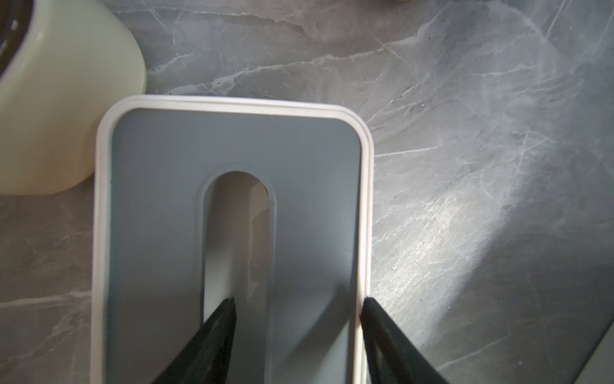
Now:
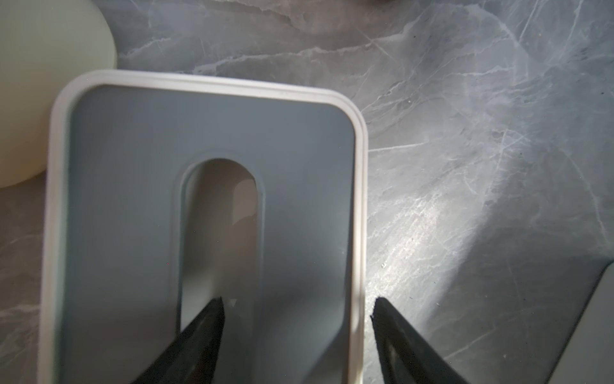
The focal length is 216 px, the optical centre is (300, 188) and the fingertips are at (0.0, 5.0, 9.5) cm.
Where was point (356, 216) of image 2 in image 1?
[362, 224]
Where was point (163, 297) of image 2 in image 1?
[189, 284]
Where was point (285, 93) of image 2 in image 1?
[295, 110]
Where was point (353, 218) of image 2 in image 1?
[359, 226]
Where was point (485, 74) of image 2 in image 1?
[506, 73]
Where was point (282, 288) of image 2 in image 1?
[292, 288]
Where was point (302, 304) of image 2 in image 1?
[310, 303]
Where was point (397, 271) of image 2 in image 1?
[407, 274]
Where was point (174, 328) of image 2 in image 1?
[199, 313]
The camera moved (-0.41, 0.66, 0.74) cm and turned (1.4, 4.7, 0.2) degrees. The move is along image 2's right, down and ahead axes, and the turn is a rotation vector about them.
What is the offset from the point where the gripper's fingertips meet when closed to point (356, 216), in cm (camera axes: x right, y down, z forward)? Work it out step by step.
Same point in image 1: (362, 224)
Lens distortion: small, but non-square pixels can throw off triangulation
Depth: about 9.3 cm
Right of the camera = (x - centre x) * depth / focal length = (356 - 300) * 9.3 / 216 = 2.4 cm
Down from the camera = (y - centre y) * depth / focal length = (216 - 188) * 9.3 / 216 = 1.2 cm
From the fingertips = (right, down, depth) - fingertips = (2.4, 1.2, 9.3) - (0.0, 5.0, 9.5) = (2.4, -3.8, -0.2) cm
Would closing now pinch that exact spot? no
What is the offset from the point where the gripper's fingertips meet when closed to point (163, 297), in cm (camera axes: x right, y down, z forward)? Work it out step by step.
Same point in image 1: (189, 284)
Lens distortion: small
Corrected for the turn = (189, 284) rotated by (-1.4, -4.7, -0.2) degrees = (164, 296)
Shift in x = 164 - 163 = 1 px, too small to triangulate
Depth: about 8.5 cm
Right of the camera: about -5.4 cm
Down from the camera: about 4.0 cm
From the fingertips = (right, down, depth) - fingertips = (-5.4, 4.0, 8.5) - (0.0, 5.0, 9.5) = (-5.4, -1.0, -1.0) cm
Would closing now pinch that exact spot? no
